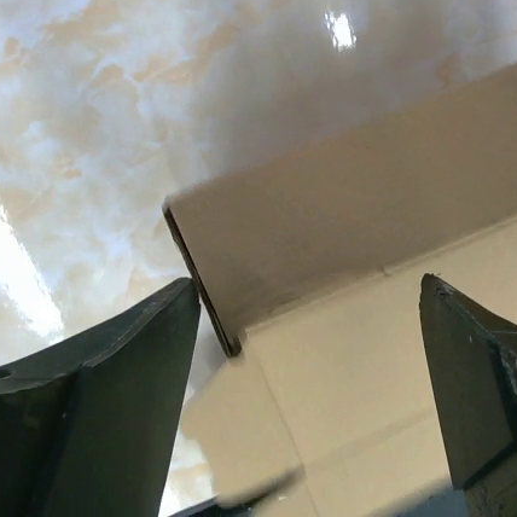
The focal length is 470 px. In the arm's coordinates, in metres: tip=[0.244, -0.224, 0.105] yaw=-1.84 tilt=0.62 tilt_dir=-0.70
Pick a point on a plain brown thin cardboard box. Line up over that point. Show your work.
Plain brown thin cardboard box: at (311, 245)
Going straight down, the gripper lands at: (307, 288)
Error right in the picture ≈ 0.001 m
Error up in the picture ≈ 0.016 m
Picture right, in the arm's axes = (cos(yaw), sin(yaw)) = (cos(-1.84), sin(-1.84)) = (-0.266, -0.964)
Picture up, in the arm's axes = (-sin(yaw), cos(yaw)) = (0.964, -0.266)
Move = error right × picture right + error up × picture up = 0.001 × (-0.266, -0.964) + 0.016 × (0.964, -0.266) = (0.015, -0.005) m
Target = tip + move = (0.244, -0.224) + (0.015, -0.005) = (0.259, -0.229) m
Length of the move = √(0.015² + (-0.005)²) = 0.016 m
Lined up to begin with (within 0.02 m)? 0.016 < 0.02, so yes
